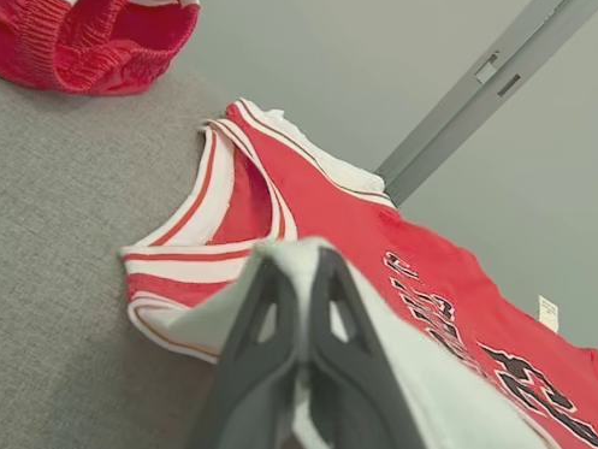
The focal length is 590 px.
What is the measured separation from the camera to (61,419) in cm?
19.4

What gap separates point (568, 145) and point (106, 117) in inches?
27.77

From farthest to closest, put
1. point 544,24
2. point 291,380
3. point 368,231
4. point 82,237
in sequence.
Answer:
point 544,24 > point 368,231 > point 82,237 > point 291,380

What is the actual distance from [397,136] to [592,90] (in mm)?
263

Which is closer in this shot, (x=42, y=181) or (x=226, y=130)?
(x=42, y=181)

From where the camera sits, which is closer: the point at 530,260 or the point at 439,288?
the point at 439,288

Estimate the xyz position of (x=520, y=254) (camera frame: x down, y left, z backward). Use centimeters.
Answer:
(4.8, -34.8, -92.9)

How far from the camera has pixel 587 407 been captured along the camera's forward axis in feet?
1.290

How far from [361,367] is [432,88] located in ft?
2.523

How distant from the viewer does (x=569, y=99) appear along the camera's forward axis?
2.632 feet

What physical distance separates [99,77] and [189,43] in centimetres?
50.5

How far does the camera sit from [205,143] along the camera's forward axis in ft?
1.231

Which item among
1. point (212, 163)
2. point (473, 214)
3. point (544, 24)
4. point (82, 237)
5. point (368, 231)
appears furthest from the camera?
point (473, 214)

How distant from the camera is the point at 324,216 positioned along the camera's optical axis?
1.257 feet

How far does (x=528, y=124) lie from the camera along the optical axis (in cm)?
82.3

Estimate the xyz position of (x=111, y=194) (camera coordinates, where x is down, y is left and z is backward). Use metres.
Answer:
(-0.015, 0.091, -0.282)

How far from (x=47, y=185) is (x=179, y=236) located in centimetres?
6.5

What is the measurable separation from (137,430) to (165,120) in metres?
0.209

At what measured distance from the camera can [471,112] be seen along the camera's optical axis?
819 millimetres

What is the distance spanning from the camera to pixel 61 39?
313mm

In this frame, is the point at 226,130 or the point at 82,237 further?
the point at 226,130

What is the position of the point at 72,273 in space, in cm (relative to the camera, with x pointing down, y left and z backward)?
(2.0, 9.2, -23.5)

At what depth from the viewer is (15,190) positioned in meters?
0.246
